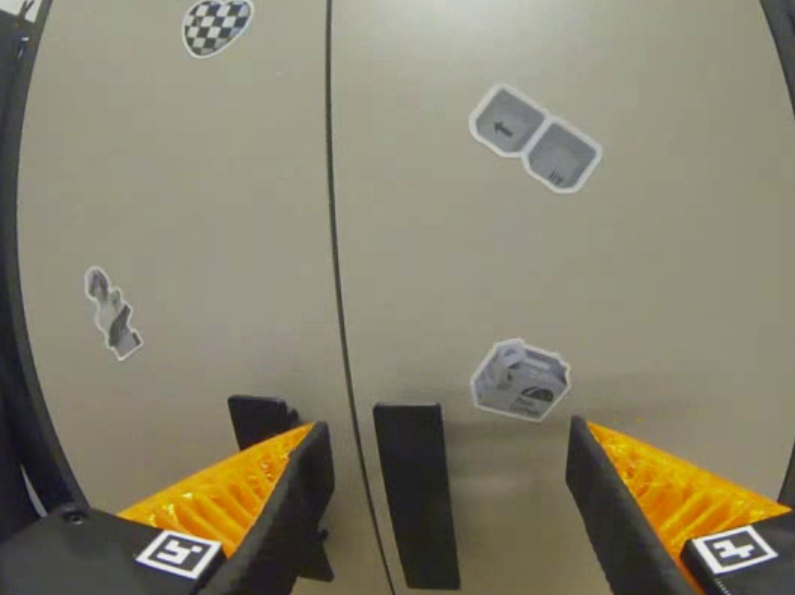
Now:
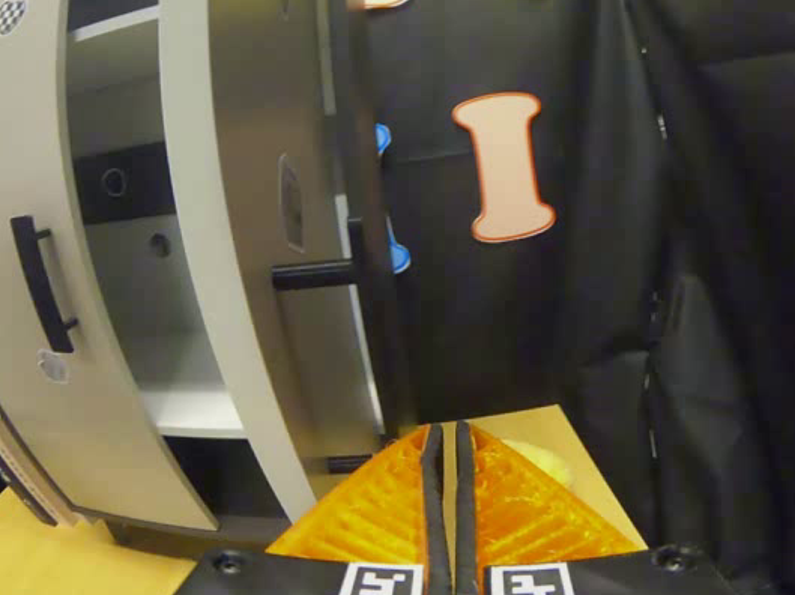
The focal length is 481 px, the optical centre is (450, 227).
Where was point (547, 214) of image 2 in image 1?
hidden
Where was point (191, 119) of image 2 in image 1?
moved
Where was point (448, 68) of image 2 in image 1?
hidden
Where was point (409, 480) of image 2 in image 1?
moved
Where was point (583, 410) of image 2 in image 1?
hidden
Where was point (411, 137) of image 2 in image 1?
hidden
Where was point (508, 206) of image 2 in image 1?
hidden
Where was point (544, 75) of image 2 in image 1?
hidden
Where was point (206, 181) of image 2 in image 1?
moved
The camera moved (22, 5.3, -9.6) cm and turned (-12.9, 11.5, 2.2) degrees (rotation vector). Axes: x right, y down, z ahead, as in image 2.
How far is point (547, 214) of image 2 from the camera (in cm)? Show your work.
In image 1: hidden, so can't triangulate
Depth ≈ 89.7 cm
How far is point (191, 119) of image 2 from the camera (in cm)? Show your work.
In image 1: it moved, so can't triangulate
Depth ≈ 10.5 cm
